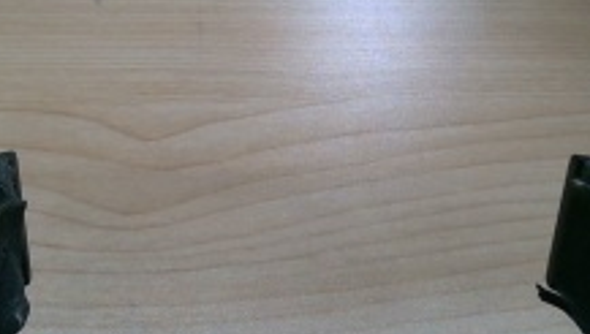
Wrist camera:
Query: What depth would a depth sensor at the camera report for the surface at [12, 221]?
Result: 0.084 m from the camera.
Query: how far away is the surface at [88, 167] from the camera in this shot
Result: The camera is 0.152 m from the surface at [88, 167].
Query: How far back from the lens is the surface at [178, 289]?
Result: 0.131 m.
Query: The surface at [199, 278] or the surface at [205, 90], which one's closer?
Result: The surface at [199, 278] is the nearer one.
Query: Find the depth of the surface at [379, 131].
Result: Around 0.173 m.
